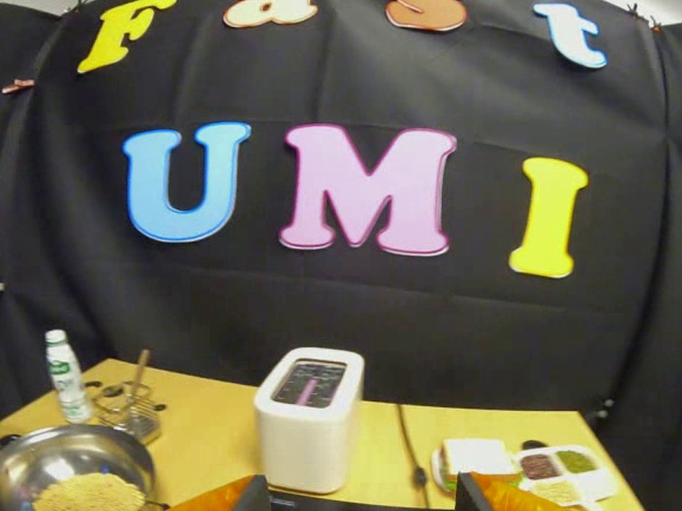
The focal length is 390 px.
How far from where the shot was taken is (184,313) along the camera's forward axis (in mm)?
888

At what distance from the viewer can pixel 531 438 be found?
0.561m

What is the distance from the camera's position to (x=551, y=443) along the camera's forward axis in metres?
0.534

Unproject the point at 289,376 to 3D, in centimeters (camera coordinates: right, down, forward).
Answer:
(-7.9, 20.0, 53.7)

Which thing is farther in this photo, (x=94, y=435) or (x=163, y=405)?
(x=163, y=405)

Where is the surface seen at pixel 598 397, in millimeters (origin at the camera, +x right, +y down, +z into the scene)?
(733, 427, 829)

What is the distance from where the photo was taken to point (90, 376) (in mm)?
768

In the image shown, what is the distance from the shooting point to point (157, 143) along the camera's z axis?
81.9 cm

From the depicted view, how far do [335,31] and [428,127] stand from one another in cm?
39.3

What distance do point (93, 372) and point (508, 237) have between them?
109.5 centimetres

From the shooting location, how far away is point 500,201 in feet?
2.707

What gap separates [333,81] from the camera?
842 mm

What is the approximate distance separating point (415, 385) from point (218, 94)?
0.942 m

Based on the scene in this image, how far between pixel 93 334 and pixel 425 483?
0.932 m

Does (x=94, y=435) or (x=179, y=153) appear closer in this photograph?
(x=94, y=435)

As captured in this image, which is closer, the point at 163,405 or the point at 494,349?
the point at 163,405

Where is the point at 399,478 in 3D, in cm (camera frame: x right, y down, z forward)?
(8.6, 37.5, 47.6)

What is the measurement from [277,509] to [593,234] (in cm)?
93.2

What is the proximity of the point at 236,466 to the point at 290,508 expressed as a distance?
0.590 ft

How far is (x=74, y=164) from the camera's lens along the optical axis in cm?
81.1

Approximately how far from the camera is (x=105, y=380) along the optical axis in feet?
2.483
